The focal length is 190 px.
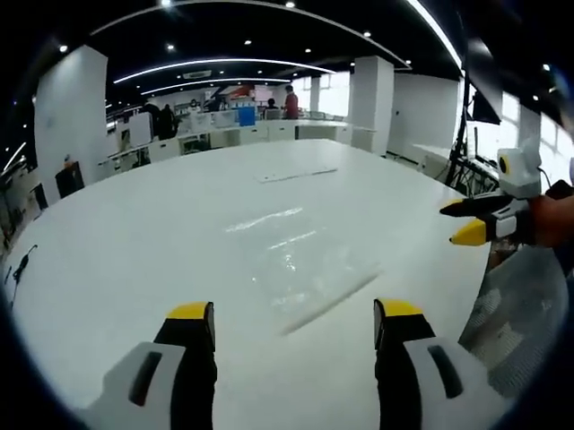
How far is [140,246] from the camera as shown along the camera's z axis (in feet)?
0.938

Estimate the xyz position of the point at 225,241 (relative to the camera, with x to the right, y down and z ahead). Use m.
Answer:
(-0.117, 0.046, 0.320)

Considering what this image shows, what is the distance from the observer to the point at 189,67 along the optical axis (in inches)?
143.19

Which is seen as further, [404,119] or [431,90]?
[404,119]

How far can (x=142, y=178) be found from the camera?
0.624 meters

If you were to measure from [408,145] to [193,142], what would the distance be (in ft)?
17.756

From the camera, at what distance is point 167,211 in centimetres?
39.9

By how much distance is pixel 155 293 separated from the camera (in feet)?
0.681

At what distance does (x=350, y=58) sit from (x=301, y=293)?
591.1cm

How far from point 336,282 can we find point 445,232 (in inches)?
13.13

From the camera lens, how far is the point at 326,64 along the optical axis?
437.4 centimetres

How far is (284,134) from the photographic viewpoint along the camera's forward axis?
8.416ft

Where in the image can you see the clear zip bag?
(305, 269)

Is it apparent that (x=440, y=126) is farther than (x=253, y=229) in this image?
Yes

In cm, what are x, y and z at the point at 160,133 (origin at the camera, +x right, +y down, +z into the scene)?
(-165.4, -102.8, 180.8)

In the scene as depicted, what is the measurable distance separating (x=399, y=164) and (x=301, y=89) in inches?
248.19

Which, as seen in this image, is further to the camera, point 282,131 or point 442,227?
point 282,131

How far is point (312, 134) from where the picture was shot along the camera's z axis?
10.211 ft

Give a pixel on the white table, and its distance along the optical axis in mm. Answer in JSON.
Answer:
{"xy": [134, 243], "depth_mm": 291}
